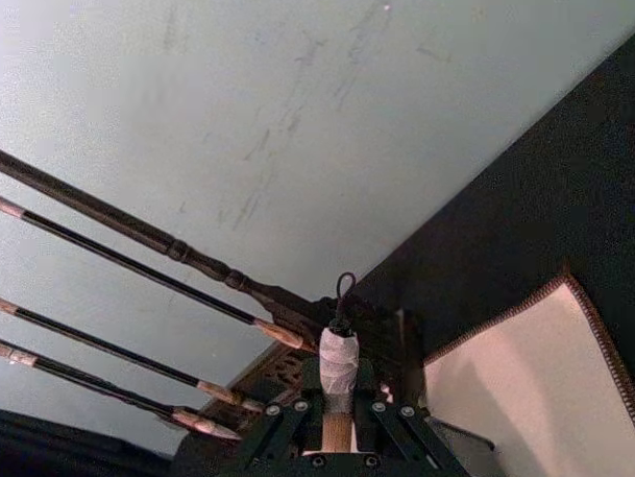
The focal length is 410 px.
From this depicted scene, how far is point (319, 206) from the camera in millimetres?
428

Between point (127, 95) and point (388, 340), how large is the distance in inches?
12.14

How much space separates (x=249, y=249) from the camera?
0.484 metres

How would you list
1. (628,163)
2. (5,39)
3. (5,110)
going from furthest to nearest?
(5,110)
(5,39)
(628,163)

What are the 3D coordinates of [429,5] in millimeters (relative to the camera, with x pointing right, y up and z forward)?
(80, 167, 293)

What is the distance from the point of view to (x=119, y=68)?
13.70 inches

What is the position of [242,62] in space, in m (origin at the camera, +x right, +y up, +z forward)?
(-0.061, 0.144, 0.334)

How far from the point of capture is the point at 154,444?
96.9 cm

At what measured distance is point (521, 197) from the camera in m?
0.309

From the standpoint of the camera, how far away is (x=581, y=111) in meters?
0.294

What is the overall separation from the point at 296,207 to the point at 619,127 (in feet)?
0.913

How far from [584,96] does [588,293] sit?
0.159 meters

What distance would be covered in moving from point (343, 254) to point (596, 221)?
0.269 metres

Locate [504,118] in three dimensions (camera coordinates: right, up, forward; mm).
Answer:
(157, 101, 343)

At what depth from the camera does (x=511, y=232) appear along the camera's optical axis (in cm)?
30.2

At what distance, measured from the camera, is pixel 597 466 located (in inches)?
7.20

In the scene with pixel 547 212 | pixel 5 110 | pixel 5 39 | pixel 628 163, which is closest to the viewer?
pixel 628 163

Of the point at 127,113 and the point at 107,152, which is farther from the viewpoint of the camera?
the point at 107,152

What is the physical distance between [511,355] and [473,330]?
38mm

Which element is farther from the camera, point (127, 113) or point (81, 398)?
point (81, 398)

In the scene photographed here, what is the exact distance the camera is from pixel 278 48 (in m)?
0.324

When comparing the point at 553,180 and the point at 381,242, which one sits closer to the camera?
the point at 553,180

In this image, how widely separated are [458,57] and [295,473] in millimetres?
313
